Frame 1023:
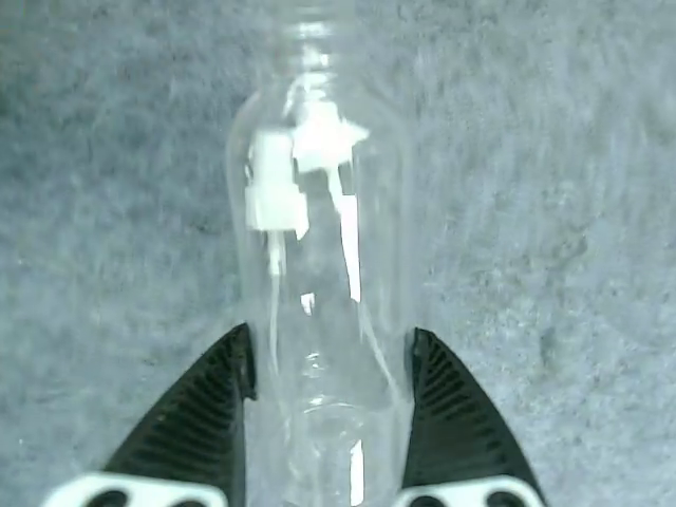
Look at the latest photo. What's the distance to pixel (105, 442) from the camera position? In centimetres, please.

19.6 cm

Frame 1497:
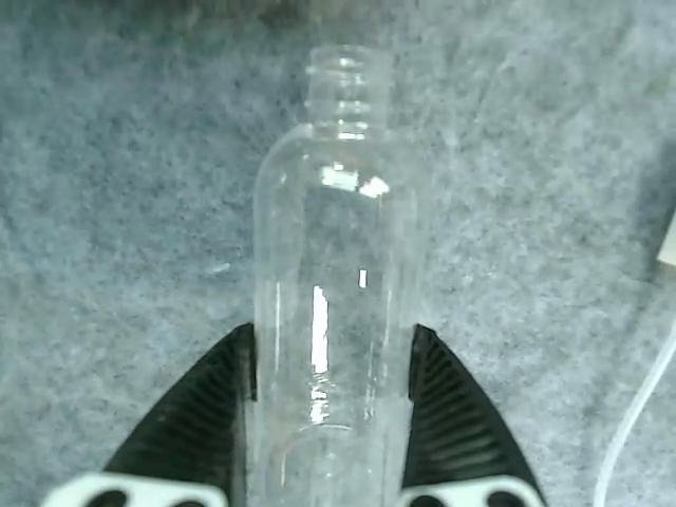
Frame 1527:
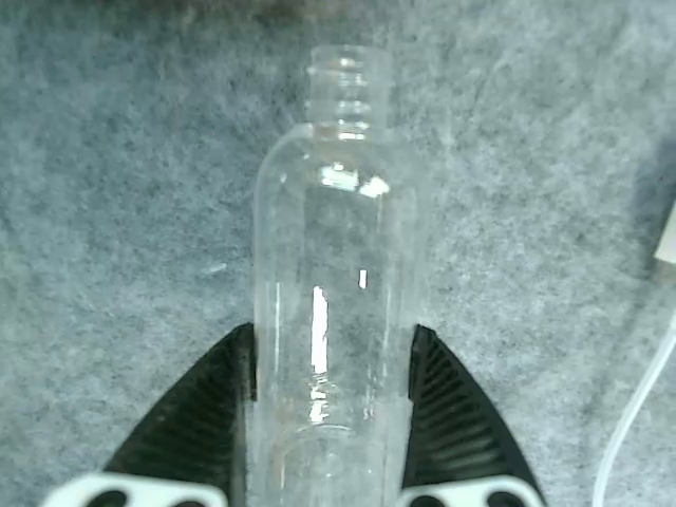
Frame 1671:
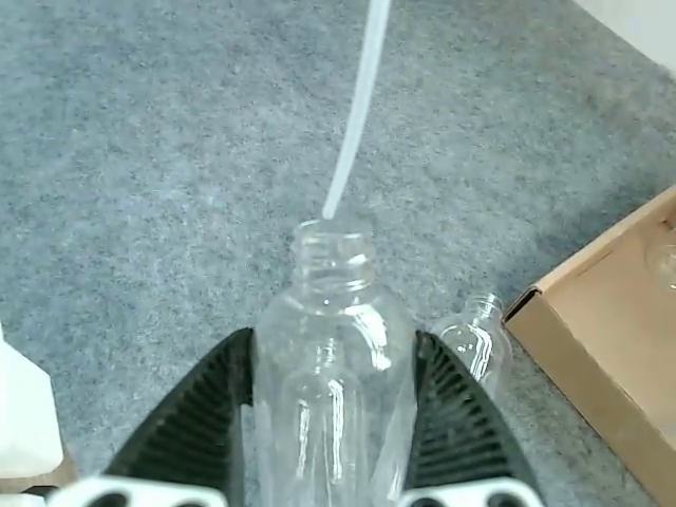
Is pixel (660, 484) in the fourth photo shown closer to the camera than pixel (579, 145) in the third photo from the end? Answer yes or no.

No

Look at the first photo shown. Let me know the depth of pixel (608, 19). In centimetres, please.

19.6 cm

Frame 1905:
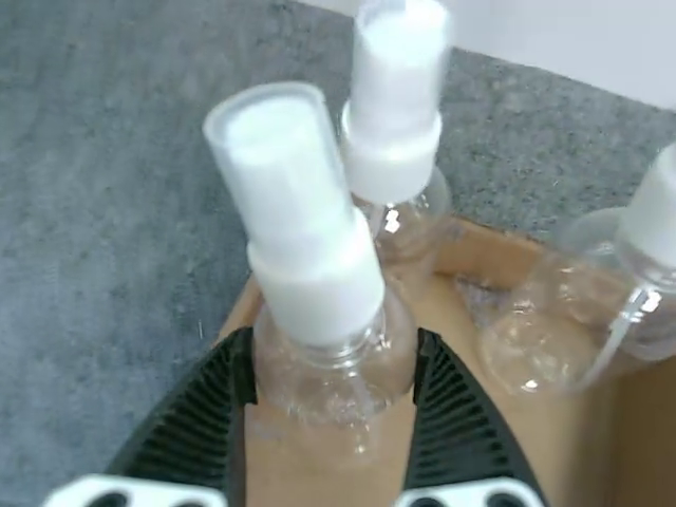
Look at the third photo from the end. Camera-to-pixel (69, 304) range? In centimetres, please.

14.0 cm

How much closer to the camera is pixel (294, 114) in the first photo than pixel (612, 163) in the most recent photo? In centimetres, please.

6.9 cm

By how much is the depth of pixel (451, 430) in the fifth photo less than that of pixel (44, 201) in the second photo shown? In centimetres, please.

4.0 cm

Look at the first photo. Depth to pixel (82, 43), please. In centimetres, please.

17.5 cm

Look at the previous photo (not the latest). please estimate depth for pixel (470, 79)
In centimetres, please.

36.7 cm

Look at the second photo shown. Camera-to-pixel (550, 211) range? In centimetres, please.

12.8 cm

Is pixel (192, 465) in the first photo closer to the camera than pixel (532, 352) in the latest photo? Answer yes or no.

Yes

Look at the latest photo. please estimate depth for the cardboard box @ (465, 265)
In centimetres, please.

19.5 cm

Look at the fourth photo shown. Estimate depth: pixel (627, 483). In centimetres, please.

22.6 cm

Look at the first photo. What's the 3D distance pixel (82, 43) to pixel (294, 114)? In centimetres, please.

8.3 cm

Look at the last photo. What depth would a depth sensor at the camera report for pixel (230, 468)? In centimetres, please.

8.5 cm

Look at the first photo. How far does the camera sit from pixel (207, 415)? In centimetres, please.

9.2 cm

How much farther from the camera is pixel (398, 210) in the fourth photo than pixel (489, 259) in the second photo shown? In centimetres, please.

16.1 cm

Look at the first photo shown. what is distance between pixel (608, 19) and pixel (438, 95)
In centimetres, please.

7.8 cm

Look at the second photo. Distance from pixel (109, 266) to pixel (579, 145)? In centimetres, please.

13.3 cm

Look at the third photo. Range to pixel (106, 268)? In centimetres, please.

13.7 cm

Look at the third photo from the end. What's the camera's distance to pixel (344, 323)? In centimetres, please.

12.8 cm

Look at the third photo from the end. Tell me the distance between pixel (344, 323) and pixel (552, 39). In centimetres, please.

8.8 cm

